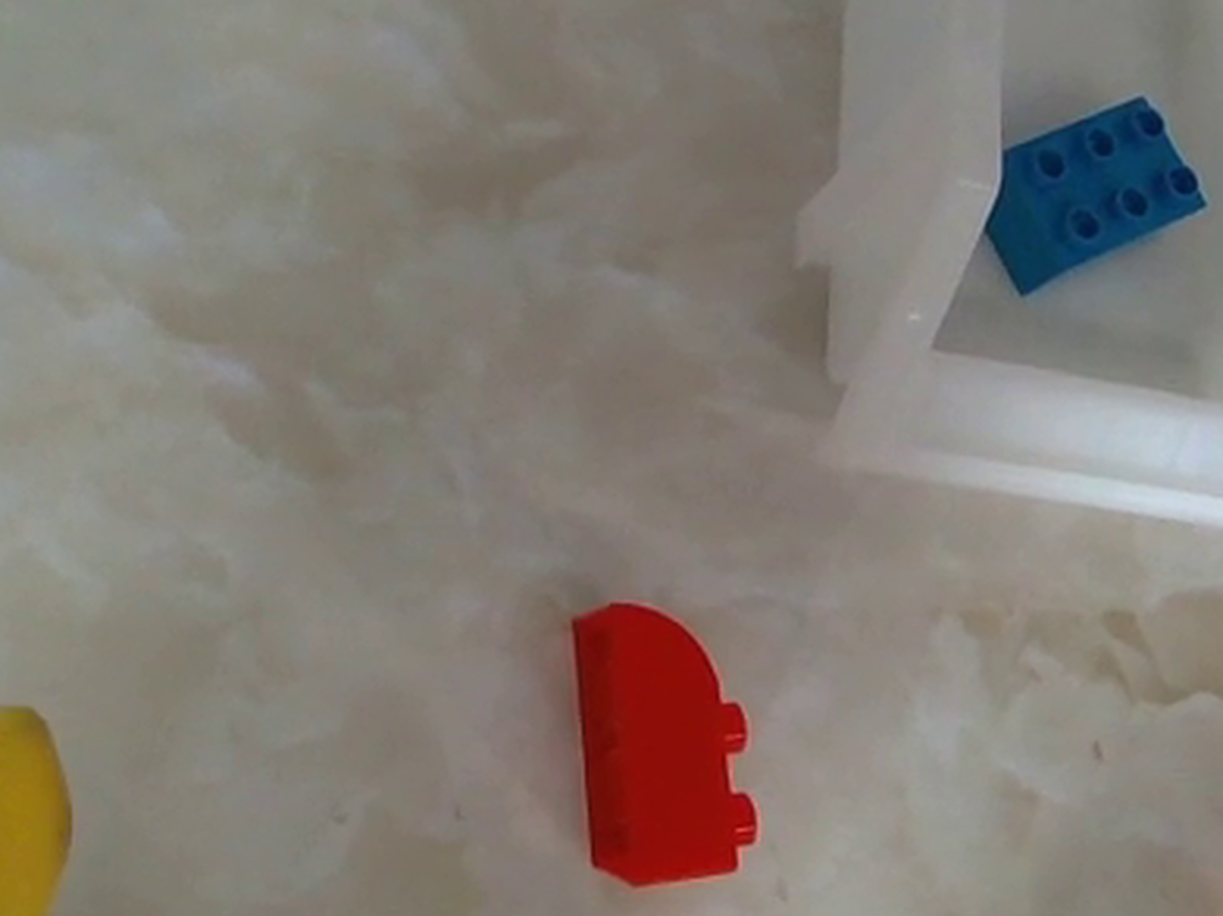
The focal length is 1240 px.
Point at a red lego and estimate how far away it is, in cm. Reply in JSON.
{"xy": [661, 733], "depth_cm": 21.6}
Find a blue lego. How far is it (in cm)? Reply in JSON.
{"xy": [1105, 179], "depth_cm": 29.1}
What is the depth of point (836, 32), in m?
0.310
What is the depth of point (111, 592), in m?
0.227
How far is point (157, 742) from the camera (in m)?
0.221
